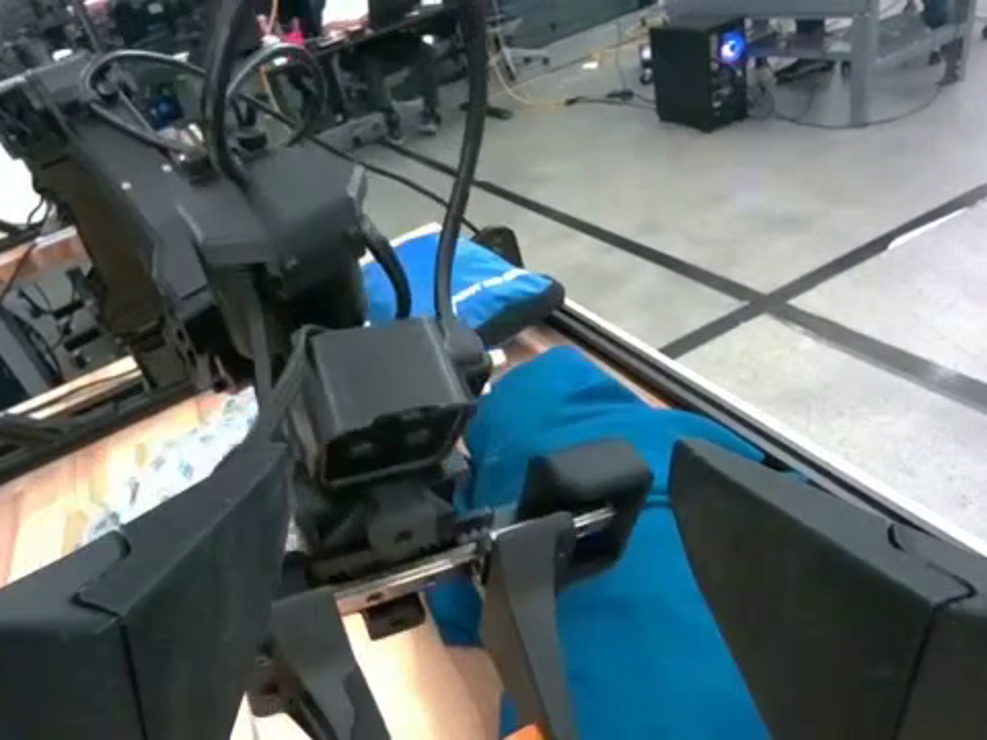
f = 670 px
Operator: Could you work out how far sideways the hand has to go to line up with the cloth at (656, 687)? Round it. Reply in plain English.
Robot: I'd say 8 centimetres right.
Operator: Forward gap along the tool axis between gripper tips and the cloth at (656, 687)? Round it. Reply in plain English.
Robot: Around 12 centimetres forward.
Operator: From the wrist camera's point of view, how high or low is the cloth at (656, 687) relative to the gripper's aim? Round it. Reply in plain English.
Robot: Should be 17 centimetres down.
